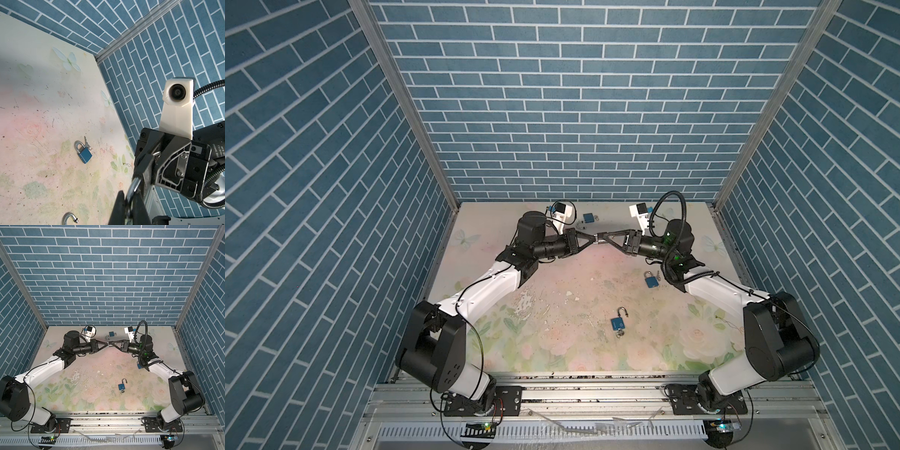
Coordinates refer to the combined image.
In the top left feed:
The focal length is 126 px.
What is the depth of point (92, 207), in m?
0.37
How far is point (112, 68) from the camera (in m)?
0.73
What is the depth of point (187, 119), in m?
0.16
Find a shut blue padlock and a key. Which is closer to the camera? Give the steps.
Shut blue padlock: pixel (85, 155), depth ~ 39.9 cm
Key: pixel (135, 186), depth ~ 9.2 cm
Comparison: 9.2 < 39.9
Closer to the camera: key
